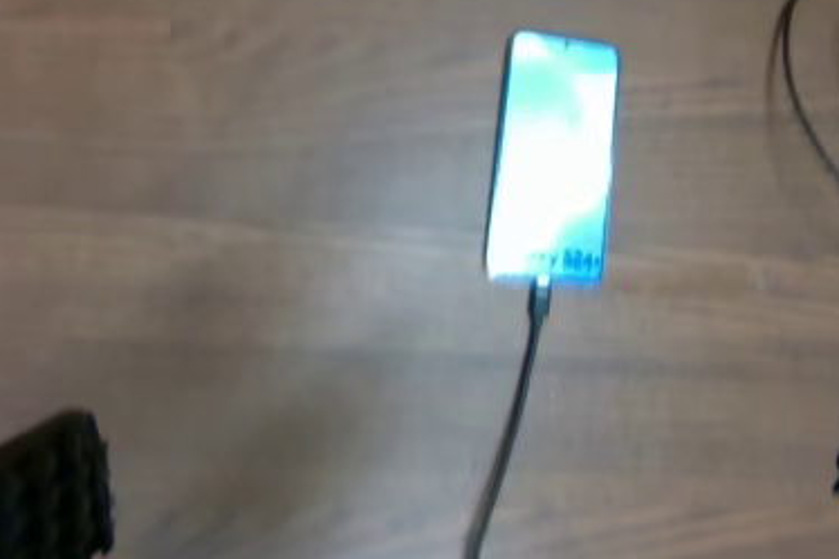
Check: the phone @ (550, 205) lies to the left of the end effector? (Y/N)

N.

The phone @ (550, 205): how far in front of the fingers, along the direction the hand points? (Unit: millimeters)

About 338 millimeters.

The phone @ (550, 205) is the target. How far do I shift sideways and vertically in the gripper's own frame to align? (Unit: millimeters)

57 millimeters right, then 137 millimeters down.

